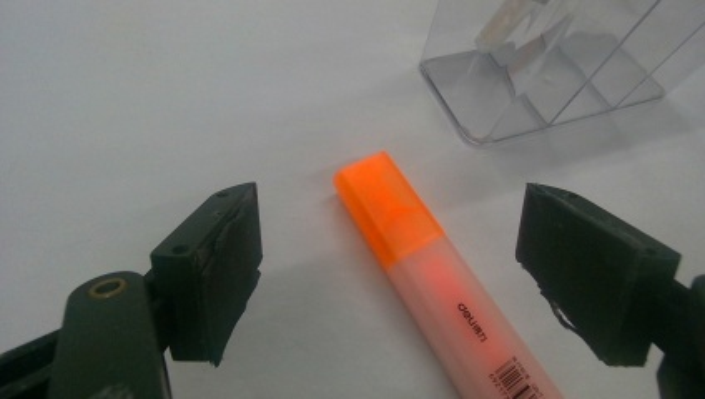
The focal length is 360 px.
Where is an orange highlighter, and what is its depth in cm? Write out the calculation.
Position in the image: (424, 266)
Edges: (411, 312), (469, 271)
Size in pixels = sqrt((469 - 411)^2 + (312 - 271)^2) = 71 px
Real size ≈ 2.3 cm
Depth = focal length * real size / size in pixels = 360 * 2.3 / 71 = 11.7 cm
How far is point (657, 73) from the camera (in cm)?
16.4
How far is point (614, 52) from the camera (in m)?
0.133
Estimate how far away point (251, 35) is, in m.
0.185
